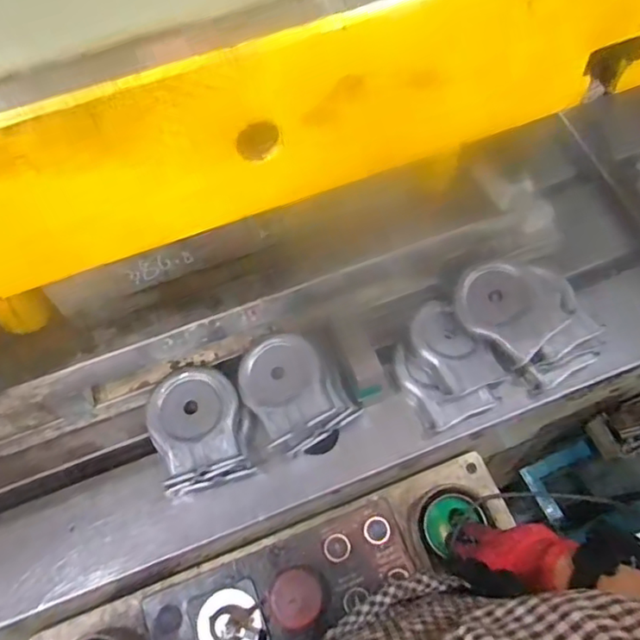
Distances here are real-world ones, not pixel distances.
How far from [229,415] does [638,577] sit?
398 mm

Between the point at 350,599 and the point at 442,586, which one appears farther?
the point at 350,599

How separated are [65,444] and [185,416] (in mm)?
174

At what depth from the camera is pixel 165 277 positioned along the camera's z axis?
1.848 ft

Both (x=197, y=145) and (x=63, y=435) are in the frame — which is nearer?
(x=197, y=145)

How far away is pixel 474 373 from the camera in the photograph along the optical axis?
0.63 m

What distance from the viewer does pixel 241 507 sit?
63.0 cm

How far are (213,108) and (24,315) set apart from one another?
15.98 inches

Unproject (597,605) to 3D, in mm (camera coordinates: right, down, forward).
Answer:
(142, 147, 290)

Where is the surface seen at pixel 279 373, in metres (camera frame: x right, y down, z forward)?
(-0.046, 0.061, 0.635)

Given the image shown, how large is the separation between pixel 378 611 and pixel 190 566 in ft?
0.77

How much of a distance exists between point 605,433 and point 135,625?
2.327ft

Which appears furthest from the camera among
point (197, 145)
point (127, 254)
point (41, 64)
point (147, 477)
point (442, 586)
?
point (147, 477)

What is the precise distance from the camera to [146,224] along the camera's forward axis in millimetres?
301

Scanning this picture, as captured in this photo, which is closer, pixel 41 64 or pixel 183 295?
pixel 41 64

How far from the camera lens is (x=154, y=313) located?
1.913 ft

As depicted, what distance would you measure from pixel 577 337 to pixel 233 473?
407mm

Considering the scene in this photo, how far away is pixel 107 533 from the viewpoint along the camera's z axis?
2.009 feet

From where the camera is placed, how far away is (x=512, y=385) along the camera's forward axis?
63.6cm

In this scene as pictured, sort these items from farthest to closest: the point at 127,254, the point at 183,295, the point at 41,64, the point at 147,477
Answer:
the point at 147,477 > the point at 183,295 > the point at 127,254 > the point at 41,64

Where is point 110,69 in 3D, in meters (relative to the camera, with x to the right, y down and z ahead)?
(-0.087, -0.104, 0.236)

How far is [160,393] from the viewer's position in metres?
0.62

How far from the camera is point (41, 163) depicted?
240mm
